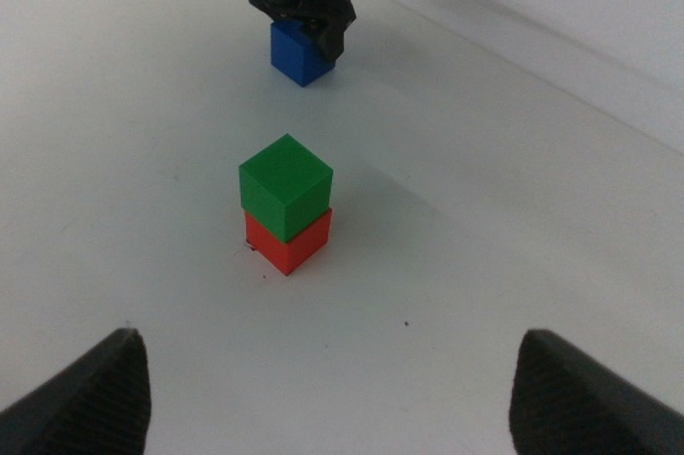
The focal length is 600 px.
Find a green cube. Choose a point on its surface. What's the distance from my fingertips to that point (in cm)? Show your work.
Where the fingertips would meet: pixel (331, 375), depth ≈ 11.9 cm
Green cube: pixel (285, 176), depth ≈ 43.1 cm
Ahead = object depth - fingertip depth = 43.1 - 11.9 = 31.2 cm
Right of the fingertips ≈ -1.6 cm
Down from the fingertips ≈ -6.0 cm
Straight-line distance = sqrt(ahead^2 + right^2 + down^2) = sqrt(31.2^2 + (-1.6)^2 + (-6.0)^2) = 31.8 cm
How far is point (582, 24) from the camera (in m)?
0.575
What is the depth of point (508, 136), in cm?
60.3
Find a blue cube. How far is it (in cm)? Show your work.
Position in the image: (295, 57)
Opposite edges: (271, 25), (315, 78)
Apparent size = sqrt((315 - 271)^2 + (78 - 25)^2) = 69 px
True size ≈ 6.9 cm
Depth = focal length * true size / apparent size = 600 * 6.9 / 69 = 60.0 cm
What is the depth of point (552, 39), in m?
0.606
